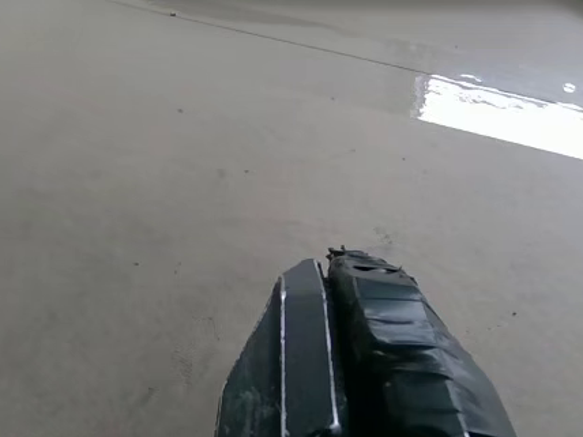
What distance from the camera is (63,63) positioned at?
0.715 feet

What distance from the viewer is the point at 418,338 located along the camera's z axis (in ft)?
0.217

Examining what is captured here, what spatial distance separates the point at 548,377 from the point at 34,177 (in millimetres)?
156

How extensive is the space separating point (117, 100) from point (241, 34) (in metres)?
0.071

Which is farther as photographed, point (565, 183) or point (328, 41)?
point (328, 41)

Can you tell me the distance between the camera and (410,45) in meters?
0.243

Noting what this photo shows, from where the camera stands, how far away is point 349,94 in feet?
0.698

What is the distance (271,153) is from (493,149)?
0.254ft

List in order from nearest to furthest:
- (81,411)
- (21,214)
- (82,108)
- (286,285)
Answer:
(286,285), (81,411), (21,214), (82,108)

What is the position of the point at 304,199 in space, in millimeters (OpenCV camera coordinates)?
(4, -6, 168)

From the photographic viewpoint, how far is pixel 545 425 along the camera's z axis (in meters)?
0.118

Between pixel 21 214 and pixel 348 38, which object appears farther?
pixel 348 38

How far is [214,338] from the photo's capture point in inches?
5.14

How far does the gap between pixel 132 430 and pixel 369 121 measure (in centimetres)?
13.4

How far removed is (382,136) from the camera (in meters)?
0.194

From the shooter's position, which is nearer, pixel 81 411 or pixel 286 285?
pixel 286 285

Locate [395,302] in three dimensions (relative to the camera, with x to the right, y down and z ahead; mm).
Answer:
(14, 11, 73)

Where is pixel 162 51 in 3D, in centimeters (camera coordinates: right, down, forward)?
(-5.5, -7.1, 22.9)

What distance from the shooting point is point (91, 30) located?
0.239 meters

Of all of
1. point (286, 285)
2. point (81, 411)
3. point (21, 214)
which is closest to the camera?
point (286, 285)

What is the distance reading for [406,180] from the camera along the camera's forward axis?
0.176m

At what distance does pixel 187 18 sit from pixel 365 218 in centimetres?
14.7
